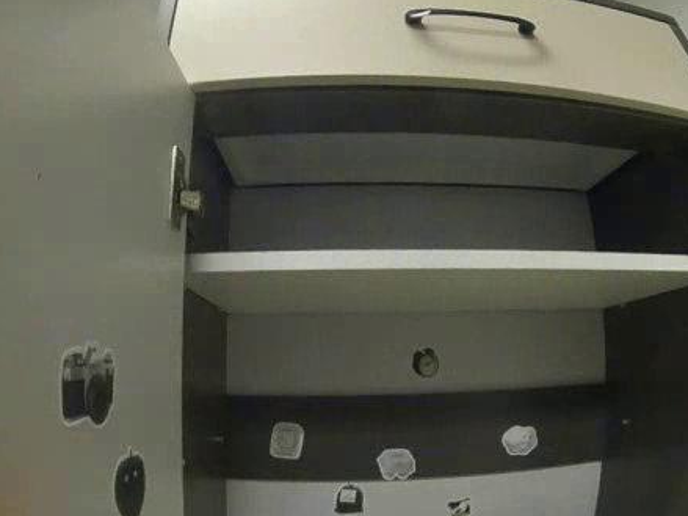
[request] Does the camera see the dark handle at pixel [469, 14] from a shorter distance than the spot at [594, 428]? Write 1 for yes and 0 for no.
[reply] 1
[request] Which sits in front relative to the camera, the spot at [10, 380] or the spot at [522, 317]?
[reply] The spot at [10, 380] is the nearer one.
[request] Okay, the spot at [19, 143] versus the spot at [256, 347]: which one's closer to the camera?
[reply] The spot at [19, 143] is the nearer one.
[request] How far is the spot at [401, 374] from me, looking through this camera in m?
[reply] I'd say 0.642m.
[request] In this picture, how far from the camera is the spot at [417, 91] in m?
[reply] Approximately 0.376m.
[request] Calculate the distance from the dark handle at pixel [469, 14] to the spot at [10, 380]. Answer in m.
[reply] Looks like 0.427m.
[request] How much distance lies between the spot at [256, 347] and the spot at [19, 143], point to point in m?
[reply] Looks like 0.545m.
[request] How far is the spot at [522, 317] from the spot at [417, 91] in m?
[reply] Roughly 0.404m in a straight line.
